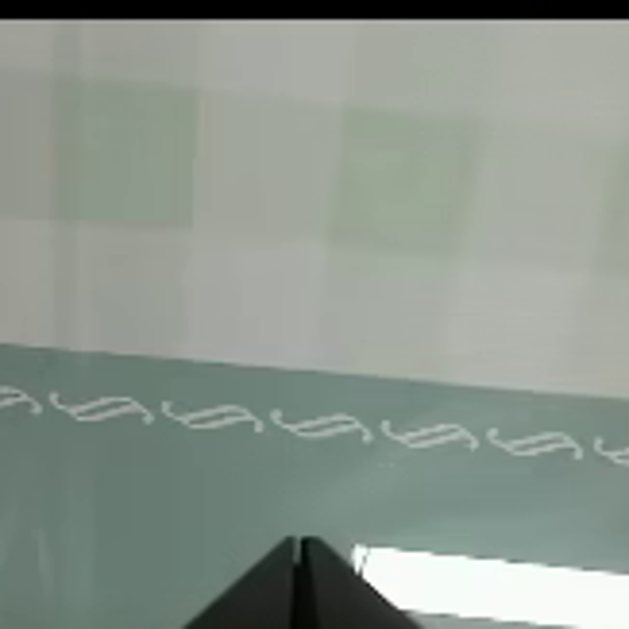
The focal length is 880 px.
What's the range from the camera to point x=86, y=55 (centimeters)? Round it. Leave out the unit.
26

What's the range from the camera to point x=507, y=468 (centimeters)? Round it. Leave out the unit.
31

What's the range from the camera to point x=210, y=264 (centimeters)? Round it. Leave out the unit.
28

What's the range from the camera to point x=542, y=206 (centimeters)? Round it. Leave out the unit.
28

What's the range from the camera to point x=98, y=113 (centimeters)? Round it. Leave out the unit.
26

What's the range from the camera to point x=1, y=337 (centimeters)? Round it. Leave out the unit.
29

